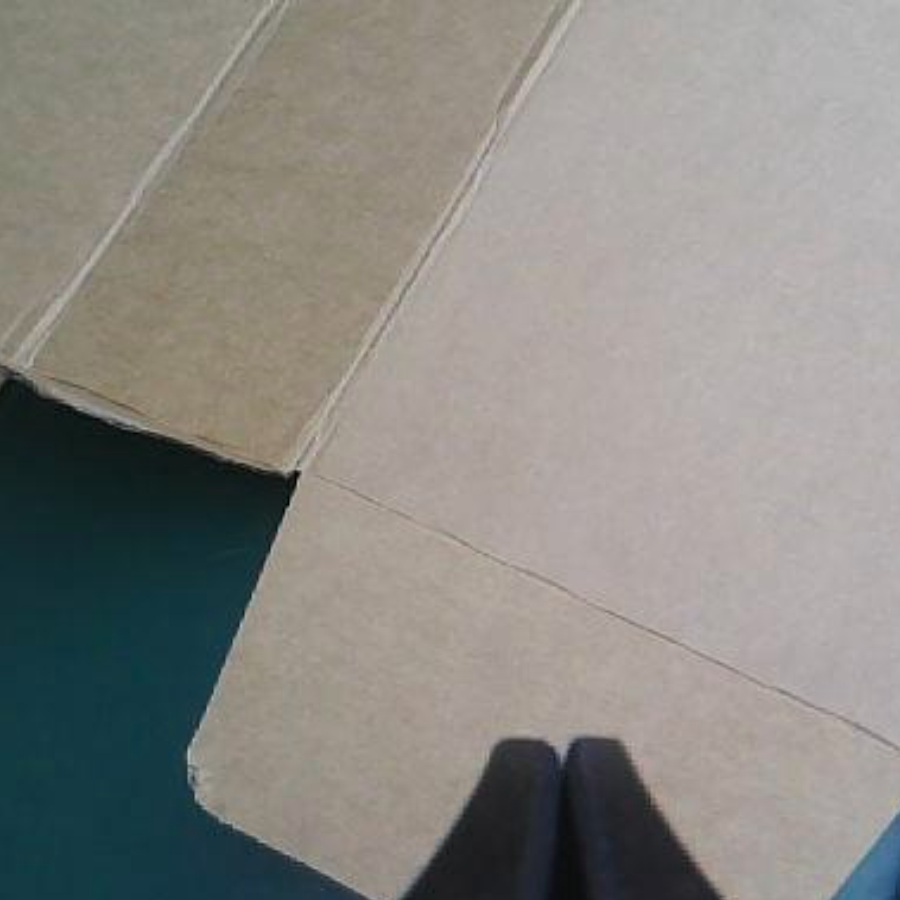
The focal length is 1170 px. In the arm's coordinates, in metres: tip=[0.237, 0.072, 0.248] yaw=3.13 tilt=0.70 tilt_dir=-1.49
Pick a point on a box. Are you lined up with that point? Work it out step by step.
Box: pixel (813, 286)
Going straight down, the gripper lands at: (595, 878)
Offset right in the picture: about 0.060 m
Offset up in the picture: about 0.161 m
Picture right, in the arm's axes = (cos(yaw), sin(yaw)) = (cos(3.13), sin(3.13)) = (-1.000, 0.012)
Picture up, in the arm's axes = (-sin(yaw), cos(yaw)) = (-0.012, -1.000)
Move = offset right * picture right + offset up * picture up = 0.060 * (-1.000, 0.012) + 0.161 * (-0.012, -1.000) = (-0.062, -0.160) m
Goal = tip + move = (0.237, 0.072) + (-0.062, -0.160) = (0.175, -0.088) m
Length of the move = sqrt((-0.062)^2 + (-0.160)^2) = 0.172 m
Lined up (within 0.02 m)? 0.172 >= 0.02, so no
